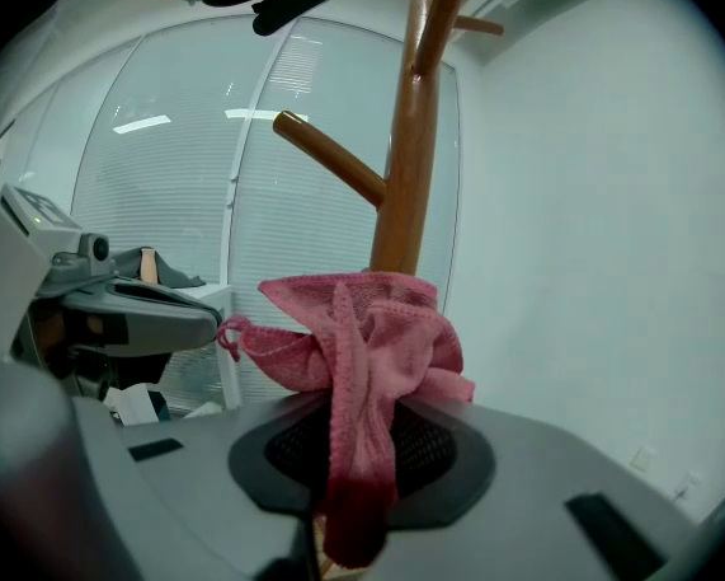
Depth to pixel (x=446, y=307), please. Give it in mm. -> 1066 millimetres
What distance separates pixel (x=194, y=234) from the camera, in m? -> 0.547 metres
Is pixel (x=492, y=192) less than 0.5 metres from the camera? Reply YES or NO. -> NO
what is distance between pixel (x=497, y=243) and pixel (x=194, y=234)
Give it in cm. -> 130.4 centimetres
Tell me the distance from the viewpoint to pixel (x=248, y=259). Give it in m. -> 0.628 metres
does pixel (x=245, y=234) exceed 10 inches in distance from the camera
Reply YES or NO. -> YES
